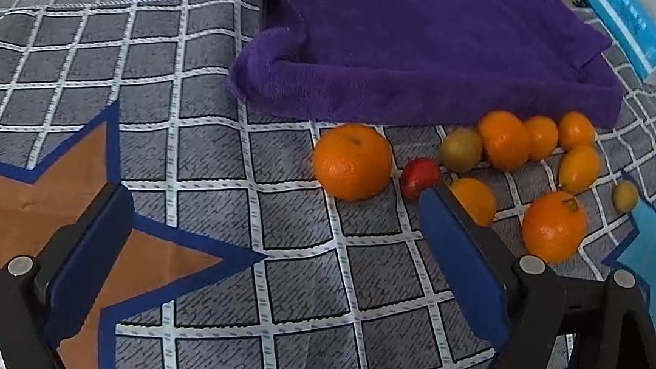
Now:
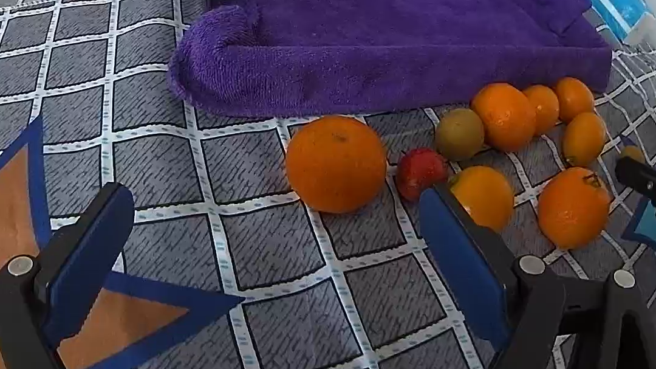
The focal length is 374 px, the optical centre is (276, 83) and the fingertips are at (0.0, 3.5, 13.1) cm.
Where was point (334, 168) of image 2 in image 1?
[348, 164]
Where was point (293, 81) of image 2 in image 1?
[326, 93]
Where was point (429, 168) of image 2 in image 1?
[427, 174]
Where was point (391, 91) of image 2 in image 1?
[408, 108]
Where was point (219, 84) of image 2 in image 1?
[268, 89]
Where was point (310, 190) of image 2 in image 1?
[327, 179]
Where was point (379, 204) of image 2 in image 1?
[384, 198]
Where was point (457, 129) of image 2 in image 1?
[458, 145]
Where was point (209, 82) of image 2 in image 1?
[259, 87]
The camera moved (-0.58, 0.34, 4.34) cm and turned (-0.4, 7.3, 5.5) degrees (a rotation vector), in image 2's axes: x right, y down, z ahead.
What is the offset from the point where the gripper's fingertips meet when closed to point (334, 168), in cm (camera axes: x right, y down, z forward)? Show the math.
Same point in image 1: (348, 164)
Lens distortion: small
Corrected for the turn = (348, 164) rotated by (0.4, -7.3, -5.5) degrees = (307, 155)
Shift in x = 307 − 334 = -27 px
Pixels from centre = 307 − 276 = 31 px
Depth = (focal length × move right − pixels from centre × move ahead) / shift = (374 × (-0.58) − 31 × 4.34) / (-27) = (-216.92 − 134.54) / (-27) = -351.46 / (-27) = 13.0 cm
Right of the camera = (x − centre x) × depth / focal length = (334 − 276) × 13.0 / 374 = 2.0 cm
Down from the camera = (y − centre y) × depth / focal length = (168 − 83) × 13.0 / 374 = 3.0 cm
Offset = (right, down, depth) − fingertips = (2.0, 3.0, 13.0) − (0.0, 3.5, 13.1) = (2.0, -0.5, -0.1) cm
Is that point where the fingertips would close? maybe
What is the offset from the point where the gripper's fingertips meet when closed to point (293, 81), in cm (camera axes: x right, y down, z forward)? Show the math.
Same point in image 1: (326, 93)
Lens distortion: small
Corrected for the turn = (326, 93) rotated by (0.4, -7.3, -5.5) degrees = (279, 88)
Shift in x = 279 − 293 = -14 px
Pixels from centre = 279 − 276 = 3 px
Depth = (focal length × move right − pixels from centre × move ahead) / shift = (374 × (-0.58) − 3 × 4.34) / (-14) = (-216.92 − 13.02) / (-14) = -229.94 / (-14) = 16.4 cm
Right of the camera = (x − centre x) × depth / focal length = (293 − 276) × 16.4 / 374 = 0.7 cm
Down from the camera = (y − centre y) × depth / focal length = (81 − 83) × 16.4 / 374 = -0.1 cm
Offset = (right, down, depth) − fingertips = (0.7, -0.1, 16.4) − (0.0, 3.5, 13.1) = (0.7, -3.6, 3.3) cm
Is that point where the fingertips would close? no
